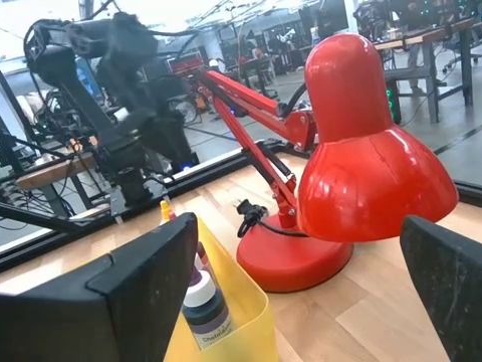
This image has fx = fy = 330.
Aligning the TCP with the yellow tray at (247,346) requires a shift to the left.
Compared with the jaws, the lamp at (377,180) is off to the right.
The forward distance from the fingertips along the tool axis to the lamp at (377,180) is 10.6 cm.
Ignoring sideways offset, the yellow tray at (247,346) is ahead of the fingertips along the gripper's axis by 9.5 cm.
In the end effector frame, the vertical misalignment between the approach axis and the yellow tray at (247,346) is 15.2 cm down.
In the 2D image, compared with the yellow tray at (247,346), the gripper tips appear higher.
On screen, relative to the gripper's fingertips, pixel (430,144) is higher.
